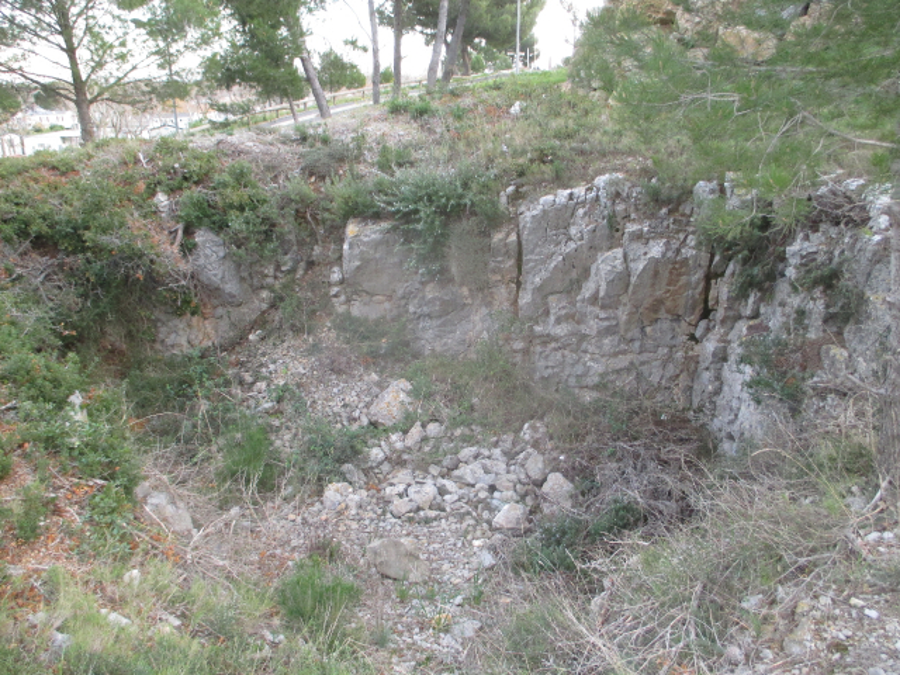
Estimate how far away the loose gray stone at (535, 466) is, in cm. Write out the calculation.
Edges: (531, 452), (540, 484)
Actual size ≈ 34.7 cm
Apparent size = √((540 − 531)² + (484 − 452)²) = 33 px
Focal length ≈ 590 px
Distance = focal length × actual size ÷ apparent size = 590 × 34.7 ÷ 33 = 620.4 cm
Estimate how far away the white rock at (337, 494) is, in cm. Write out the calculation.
Edges: (323, 493), (352, 493)
Actual size ≈ 29.3 cm
Apparent size = 352 − 323 = 29 px
Distance = focal length × actual size ÷ apparent size = 590 × 29.3 ÷ 29 = 596.1 cm
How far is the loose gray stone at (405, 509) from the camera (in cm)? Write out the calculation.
Edges: (390, 507), (417, 507)
Actual size ≈ 26.7 cm
Apparent size = 417 − 390 = 27 px
Distance = focal length × actual size ÷ apparent size = 590 × 26.7 ÷ 27 = 583.4 cm
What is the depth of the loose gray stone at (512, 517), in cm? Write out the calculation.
Edges: (491, 523), (528, 523)
Actual size ≈ 34.3 cm
Apparent size = 528 − 491 = 37 px
Distance = focal length × actual size ÷ apparent size = 590 × 34.3 ÷ 37 = 546.9 cm
